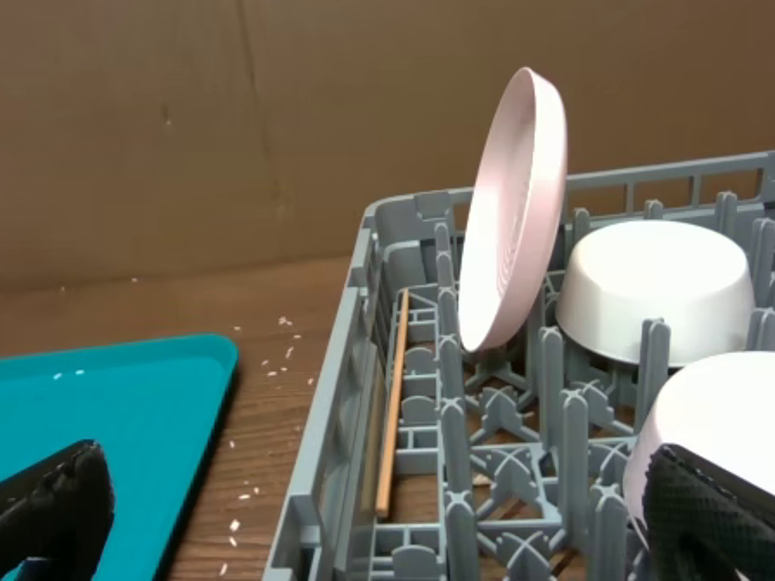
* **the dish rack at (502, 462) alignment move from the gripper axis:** 6.4 cm to the right, 13.7 cm down
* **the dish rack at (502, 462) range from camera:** 28.5 cm
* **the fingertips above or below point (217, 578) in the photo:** above
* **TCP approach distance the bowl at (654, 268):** 22.0 cm
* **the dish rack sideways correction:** 6.4 cm to the right
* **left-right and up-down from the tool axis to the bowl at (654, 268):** 15.8 cm to the right, 6.2 cm down
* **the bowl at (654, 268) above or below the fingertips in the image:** above
